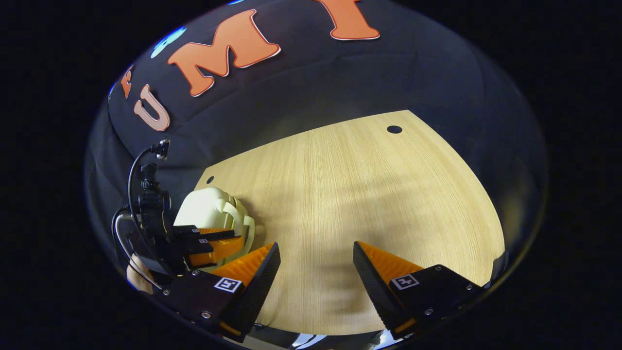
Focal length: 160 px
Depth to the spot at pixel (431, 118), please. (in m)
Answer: 0.491 m
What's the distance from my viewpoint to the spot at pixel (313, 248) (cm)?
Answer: 30.5 cm
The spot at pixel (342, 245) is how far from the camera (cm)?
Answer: 28.9 cm
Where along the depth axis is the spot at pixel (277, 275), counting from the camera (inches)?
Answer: 11.0 in
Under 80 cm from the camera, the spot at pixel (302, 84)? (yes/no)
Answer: Yes
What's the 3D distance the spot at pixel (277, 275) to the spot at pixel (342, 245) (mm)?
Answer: 165 mm
